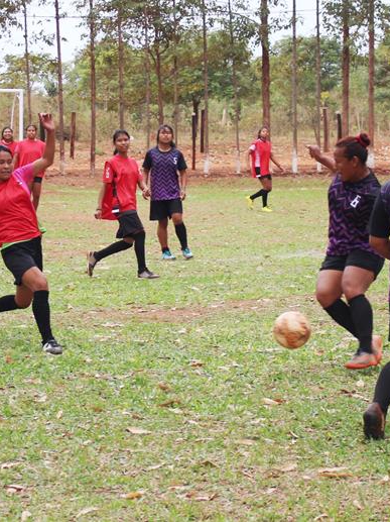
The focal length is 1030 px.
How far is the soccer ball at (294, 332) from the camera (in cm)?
693.0
